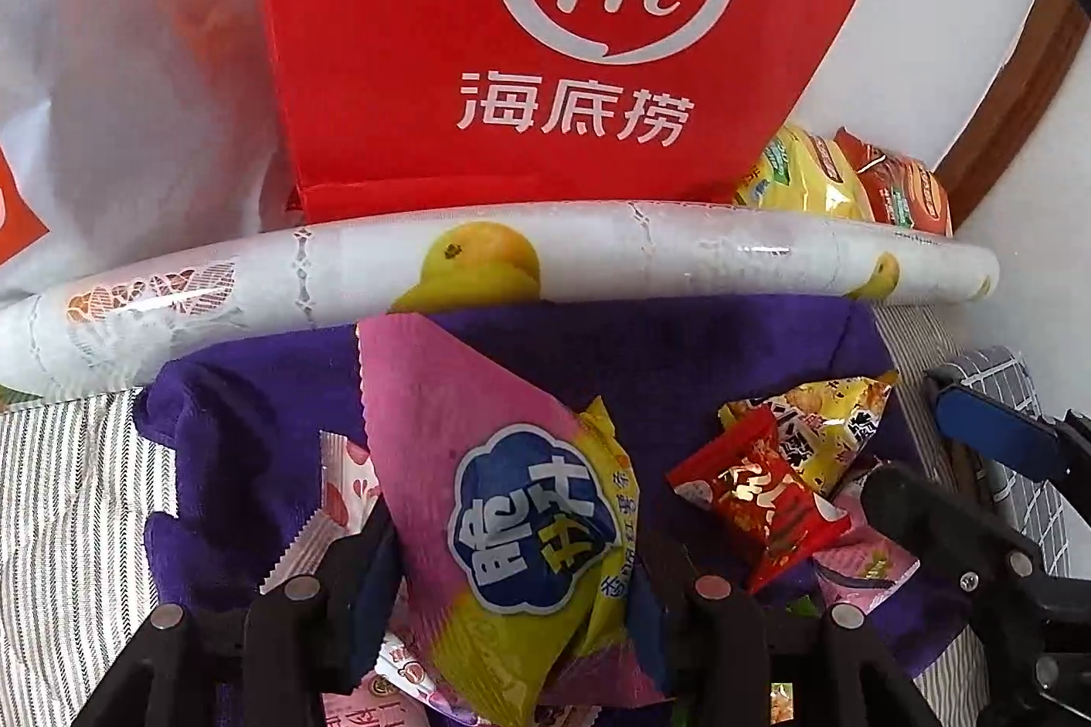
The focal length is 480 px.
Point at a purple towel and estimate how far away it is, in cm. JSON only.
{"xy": [242, 412], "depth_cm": 15.1}
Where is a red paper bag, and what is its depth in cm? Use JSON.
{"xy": [563, 18], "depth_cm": 12.5}
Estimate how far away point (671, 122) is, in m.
0.17
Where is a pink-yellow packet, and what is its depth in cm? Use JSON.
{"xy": [512, 496], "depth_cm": 8.5}
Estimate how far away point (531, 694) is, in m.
0.08
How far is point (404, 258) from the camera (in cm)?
14.9
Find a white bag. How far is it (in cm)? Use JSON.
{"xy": [126, 151], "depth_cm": 11.1}
